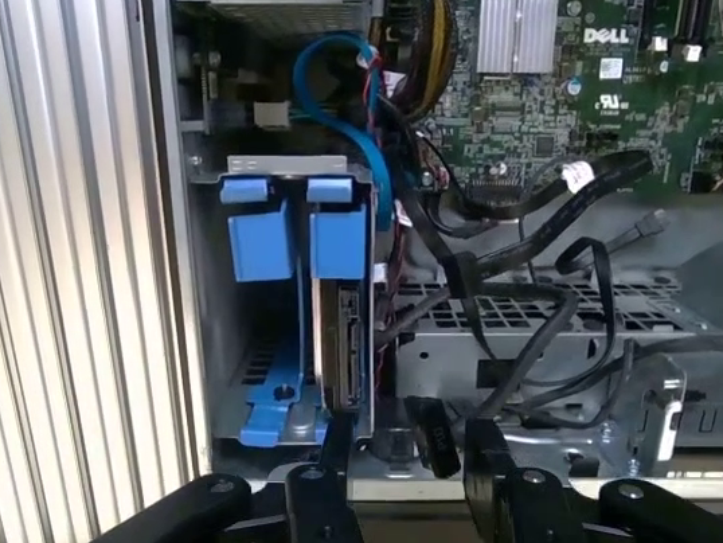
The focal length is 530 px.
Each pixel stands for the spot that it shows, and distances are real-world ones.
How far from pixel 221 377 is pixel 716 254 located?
0.267 m

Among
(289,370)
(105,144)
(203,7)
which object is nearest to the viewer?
(203,7)

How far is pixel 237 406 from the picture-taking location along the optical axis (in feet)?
0.811

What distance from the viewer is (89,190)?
0.359 meters

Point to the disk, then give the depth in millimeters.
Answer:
[344,339], 222 millimeters

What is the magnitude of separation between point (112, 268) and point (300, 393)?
0.197 m

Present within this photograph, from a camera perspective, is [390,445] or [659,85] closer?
[390,445]

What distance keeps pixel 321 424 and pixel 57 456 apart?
1.000 feet

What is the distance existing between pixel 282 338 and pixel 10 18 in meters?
0.261

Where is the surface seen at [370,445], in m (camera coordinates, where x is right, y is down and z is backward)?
(0.004, 0.078, -0.239)

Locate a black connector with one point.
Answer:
(434, 440)

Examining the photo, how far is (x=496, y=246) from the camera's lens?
13.70 inches

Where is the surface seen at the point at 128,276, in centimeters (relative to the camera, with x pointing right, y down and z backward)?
(-16.5, 0.3, -37.6)

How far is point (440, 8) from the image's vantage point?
0.231 m

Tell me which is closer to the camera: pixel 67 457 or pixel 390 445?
pixel 390 445

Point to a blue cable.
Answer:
(301,82)

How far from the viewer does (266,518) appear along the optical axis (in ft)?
0.346

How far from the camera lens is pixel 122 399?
405 mm

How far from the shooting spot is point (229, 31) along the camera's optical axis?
209 mm

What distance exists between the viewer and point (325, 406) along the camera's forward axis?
234 mm
